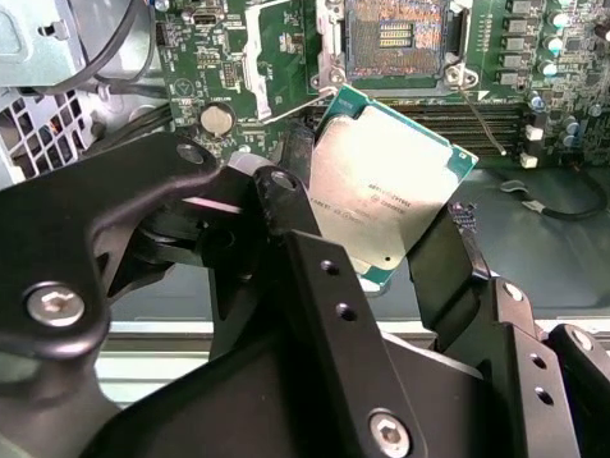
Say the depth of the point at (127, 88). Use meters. 0.342
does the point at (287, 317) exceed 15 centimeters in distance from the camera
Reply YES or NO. NO
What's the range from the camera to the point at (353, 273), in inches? 3.5
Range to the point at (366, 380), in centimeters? 6.8
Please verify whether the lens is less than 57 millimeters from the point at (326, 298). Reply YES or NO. NO
